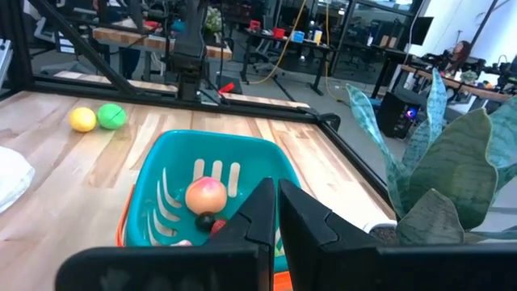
(1) If a background remover erased everything farther away than the nearer of the pink-orange fruit at (205, 195) and the green ball, would the pink-orange fruit at (205, 195) survive?
Solution: yes
(2) For an observer opposite the camera and looking at it, does the pink-orange fruit at (205, 195) appear to the left of the green ball?
Solution: yes
(3) Using a heat-style depth colormap where near is light and far is dark, would the pink-orange fruit at (205, 195) or the green ball be the lighter patch? Answer the green ball or the pink-orange fruit at (205, 195).
Solution: the pink-orange fruit
(4) In the camera's image, would moving the pink-orange fruit at (205, 195) straight to the right head it toward the green ball?
Solution: no
(5) With scissors working up from the picture's bottom, which of the pink-orange fruit at (205, 195) or the green ball do they reach first?
Solution: the pink-orange fruit
